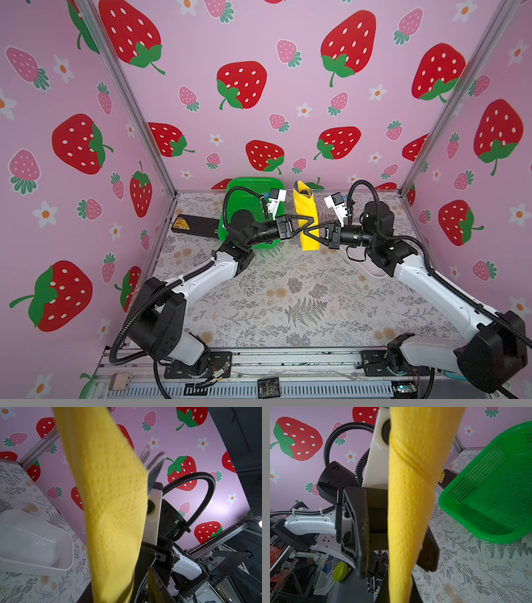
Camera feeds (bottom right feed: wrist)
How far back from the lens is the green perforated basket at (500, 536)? approximately 242 millimeters
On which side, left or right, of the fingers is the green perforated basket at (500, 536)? right
